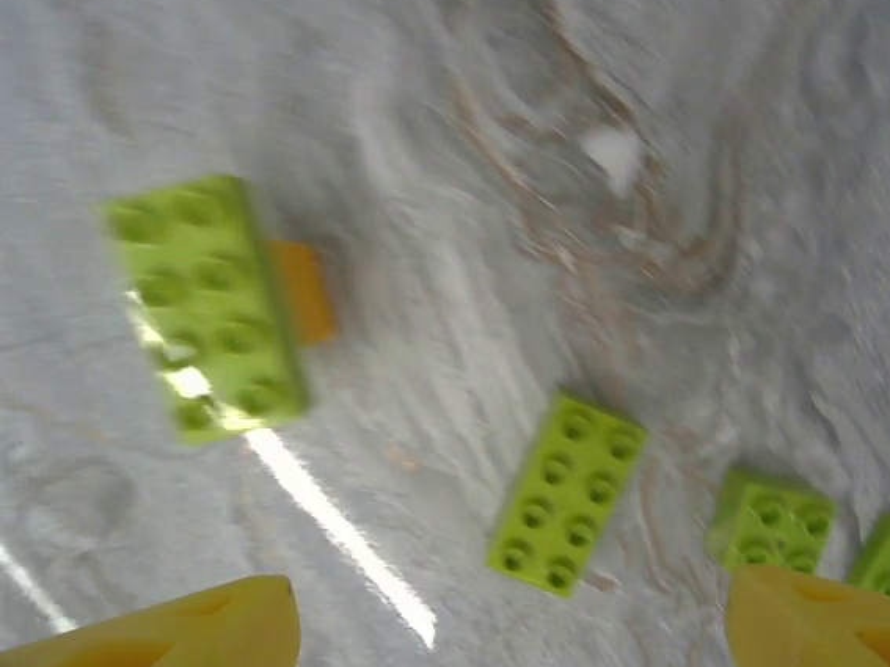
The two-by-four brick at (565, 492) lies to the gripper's right.
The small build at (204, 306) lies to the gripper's left.
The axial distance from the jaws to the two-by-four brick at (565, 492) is 0.094 meters.
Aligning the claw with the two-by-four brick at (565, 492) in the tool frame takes 0.019 meters right and 0.050 meters down.
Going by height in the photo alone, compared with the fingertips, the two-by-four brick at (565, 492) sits higher.
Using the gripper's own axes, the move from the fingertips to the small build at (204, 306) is 0.075 meters left, 0.021 meters up and 0.074 meters forward.
